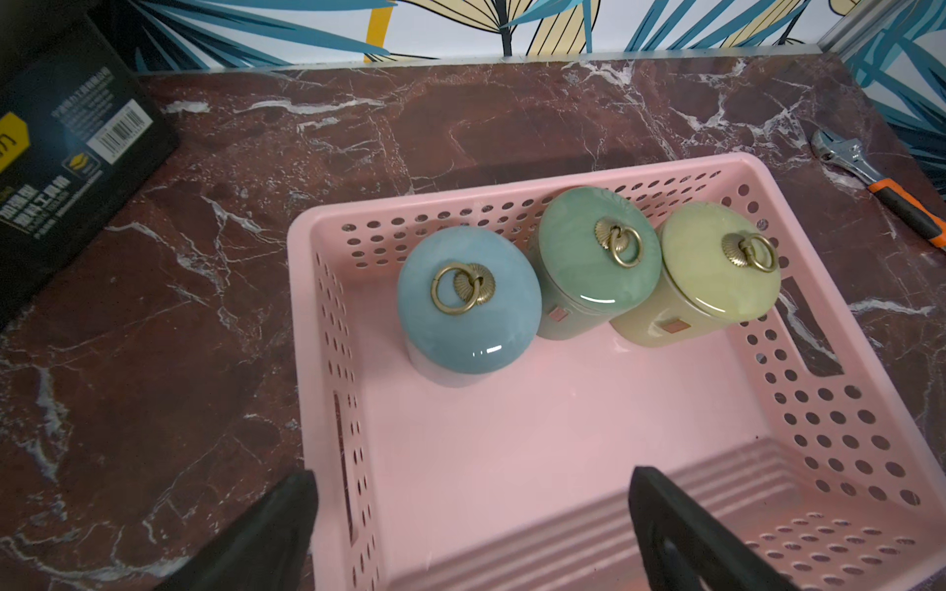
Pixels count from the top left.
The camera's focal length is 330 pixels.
Work out the vector from the gripper's fingertips to the canister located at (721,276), giving x, y, z in cm along the camera axes x forward, y right, z up. -> (10.6, 15.1, 6.1)
